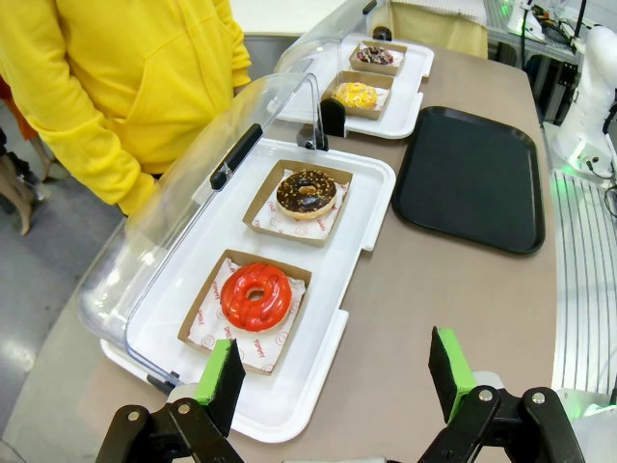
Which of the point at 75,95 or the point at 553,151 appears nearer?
the point at 75,95

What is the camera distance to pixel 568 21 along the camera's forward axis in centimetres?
148.0

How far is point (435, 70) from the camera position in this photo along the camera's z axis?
80.6cm

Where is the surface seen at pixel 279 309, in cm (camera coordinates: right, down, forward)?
(-4.5, 7.3, 42.0)

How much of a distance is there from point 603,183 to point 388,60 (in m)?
0.681

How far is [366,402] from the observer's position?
0.379m

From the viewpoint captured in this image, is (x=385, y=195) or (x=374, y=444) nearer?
(x=374, y=444)

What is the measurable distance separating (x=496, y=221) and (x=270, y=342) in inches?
15.70

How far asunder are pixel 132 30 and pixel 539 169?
77.0 cm

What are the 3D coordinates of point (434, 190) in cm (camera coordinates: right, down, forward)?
(19.9, -9.9, 55.5)

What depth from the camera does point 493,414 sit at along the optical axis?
8.3 centimetres

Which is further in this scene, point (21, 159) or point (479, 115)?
point (21, 159)

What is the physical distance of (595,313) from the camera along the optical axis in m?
0.546

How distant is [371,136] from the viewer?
0.647 m

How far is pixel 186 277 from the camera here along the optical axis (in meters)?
0.491

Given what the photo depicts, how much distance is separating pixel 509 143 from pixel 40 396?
2.148 meters

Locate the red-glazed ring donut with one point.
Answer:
(255,296)

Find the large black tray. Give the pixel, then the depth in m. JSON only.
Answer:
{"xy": [469, 176], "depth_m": 0.573}

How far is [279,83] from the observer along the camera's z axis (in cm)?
44.3
